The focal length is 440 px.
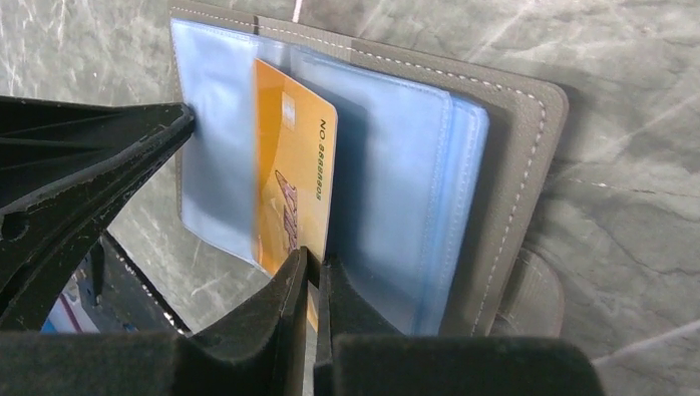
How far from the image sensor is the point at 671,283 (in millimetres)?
94

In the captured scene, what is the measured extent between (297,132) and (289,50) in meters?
0.027

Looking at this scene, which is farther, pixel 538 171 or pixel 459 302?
pixel 459 302

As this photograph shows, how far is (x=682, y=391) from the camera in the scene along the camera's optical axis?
0.324 feet

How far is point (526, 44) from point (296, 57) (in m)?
0.069

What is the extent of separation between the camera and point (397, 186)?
0.404ft

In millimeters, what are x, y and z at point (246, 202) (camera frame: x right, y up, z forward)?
(-42, -2, 175)

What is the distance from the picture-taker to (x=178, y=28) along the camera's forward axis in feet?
0.565

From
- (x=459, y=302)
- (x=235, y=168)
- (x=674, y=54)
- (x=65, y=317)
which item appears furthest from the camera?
(x=65, y=317)

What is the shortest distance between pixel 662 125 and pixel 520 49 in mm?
32

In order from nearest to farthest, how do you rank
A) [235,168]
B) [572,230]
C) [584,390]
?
[584,390] < [572,230] < [235,168]

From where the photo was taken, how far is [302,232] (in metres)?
0.146

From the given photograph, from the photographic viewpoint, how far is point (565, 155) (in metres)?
0.100

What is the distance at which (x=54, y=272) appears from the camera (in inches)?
5.52

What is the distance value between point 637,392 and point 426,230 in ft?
0.205

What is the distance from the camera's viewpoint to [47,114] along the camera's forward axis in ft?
0.528

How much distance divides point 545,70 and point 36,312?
164mm

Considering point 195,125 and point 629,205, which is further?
point 195,125

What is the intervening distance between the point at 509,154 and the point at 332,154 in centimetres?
4.7

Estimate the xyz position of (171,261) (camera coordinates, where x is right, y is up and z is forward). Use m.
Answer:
(-0.106, -0.037, 0.253)

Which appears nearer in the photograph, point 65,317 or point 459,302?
point 459,302

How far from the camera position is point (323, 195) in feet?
0.430

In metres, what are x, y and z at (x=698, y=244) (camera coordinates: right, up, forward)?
(0.070, -0.009, 0.089)
